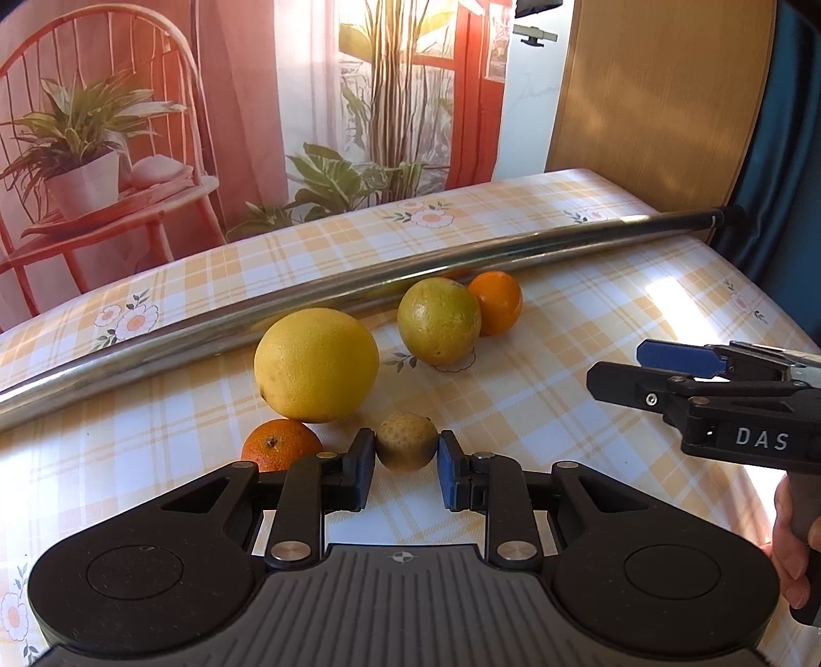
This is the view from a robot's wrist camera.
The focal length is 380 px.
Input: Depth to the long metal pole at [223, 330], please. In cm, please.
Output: 20.6
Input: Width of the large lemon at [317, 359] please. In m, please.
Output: 0.057
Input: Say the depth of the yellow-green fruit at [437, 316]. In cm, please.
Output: 19.6
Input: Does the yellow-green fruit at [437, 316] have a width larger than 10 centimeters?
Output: no
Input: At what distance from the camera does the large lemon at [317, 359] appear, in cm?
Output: 16.2
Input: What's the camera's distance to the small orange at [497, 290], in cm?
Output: 22.3
